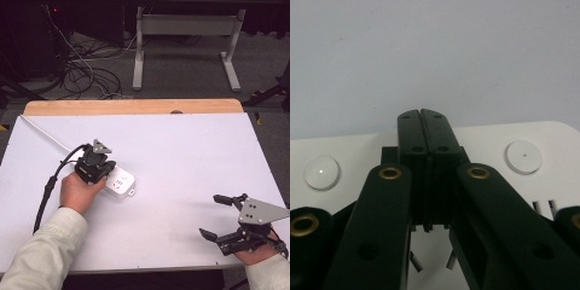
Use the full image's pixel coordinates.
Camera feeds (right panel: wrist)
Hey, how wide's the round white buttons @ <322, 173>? Around 15 millimeters
